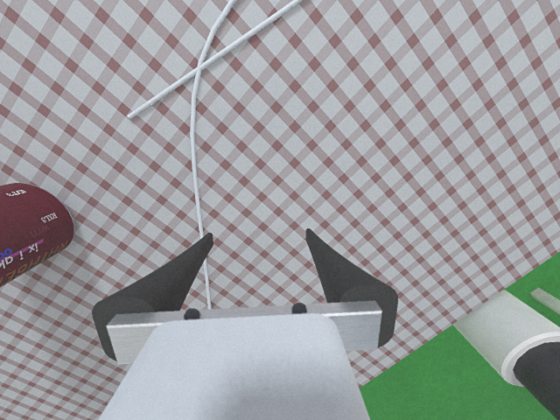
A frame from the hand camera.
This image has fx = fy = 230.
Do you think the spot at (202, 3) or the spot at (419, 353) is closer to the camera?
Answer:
The spot at (202, 3)
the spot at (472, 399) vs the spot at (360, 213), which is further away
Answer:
The spot at (472, 399)
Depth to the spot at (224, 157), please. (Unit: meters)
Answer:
0.191 meters
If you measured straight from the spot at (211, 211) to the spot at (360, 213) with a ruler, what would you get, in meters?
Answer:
0.138 meters
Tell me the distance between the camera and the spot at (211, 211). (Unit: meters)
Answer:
0.206 meters
